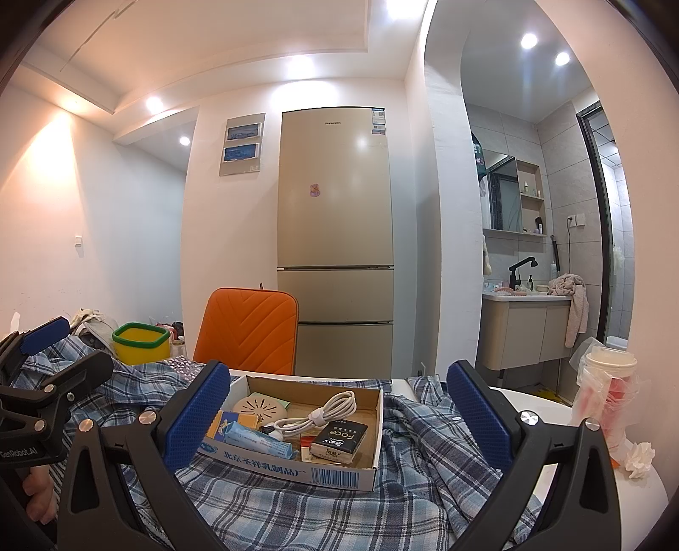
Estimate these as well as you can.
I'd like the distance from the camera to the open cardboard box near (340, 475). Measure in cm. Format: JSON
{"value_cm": 21.4}

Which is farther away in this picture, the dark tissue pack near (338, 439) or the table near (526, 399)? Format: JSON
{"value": "table"}

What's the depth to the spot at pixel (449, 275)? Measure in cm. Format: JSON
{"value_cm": 120.0}

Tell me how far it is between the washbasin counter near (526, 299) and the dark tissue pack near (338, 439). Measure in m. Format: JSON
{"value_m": 1.385}

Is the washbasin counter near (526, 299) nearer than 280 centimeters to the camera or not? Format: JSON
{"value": true}

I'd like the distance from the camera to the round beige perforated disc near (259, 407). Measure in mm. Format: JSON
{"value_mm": 351}

